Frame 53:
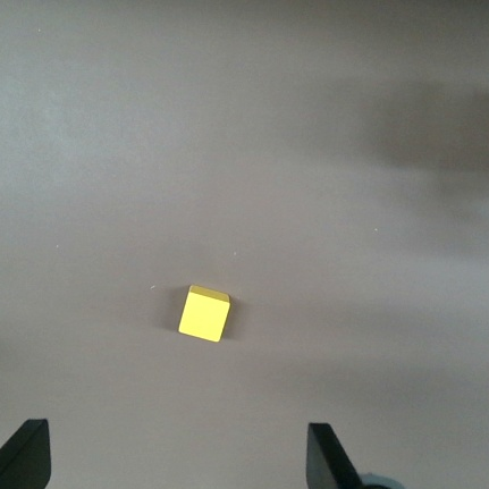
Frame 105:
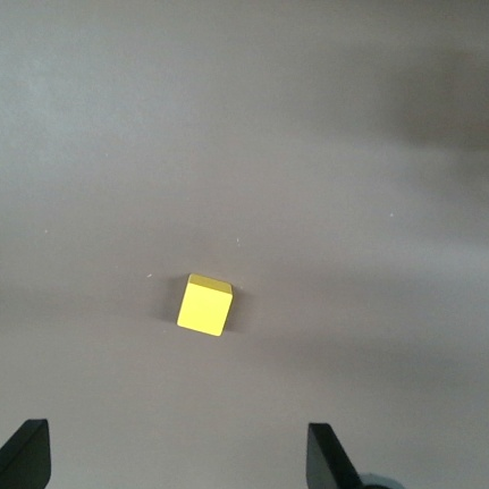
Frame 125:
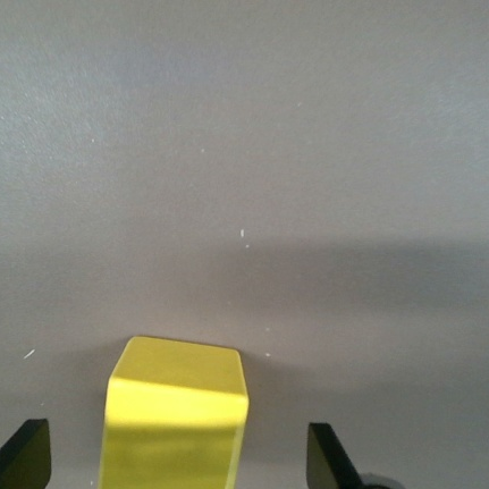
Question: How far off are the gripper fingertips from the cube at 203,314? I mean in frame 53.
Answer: Approximately 34.8 cm

